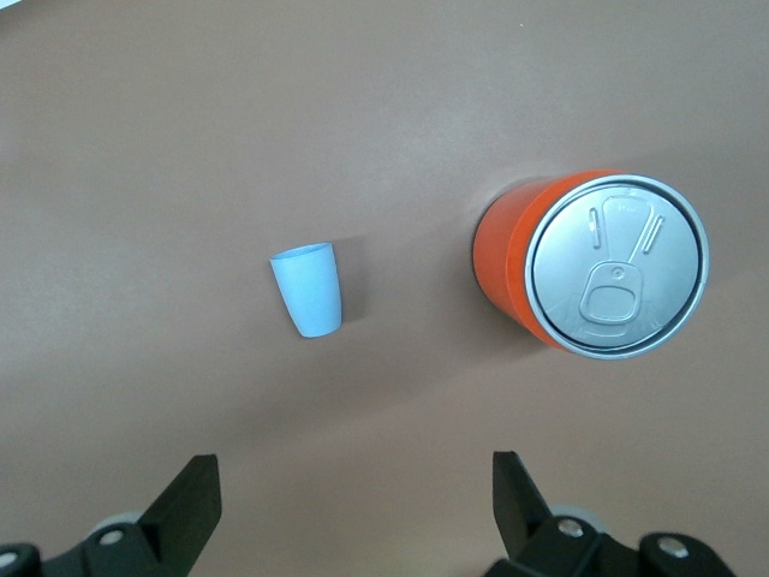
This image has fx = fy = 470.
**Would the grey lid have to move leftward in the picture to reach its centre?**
Yes.

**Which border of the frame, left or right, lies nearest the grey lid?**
Right.

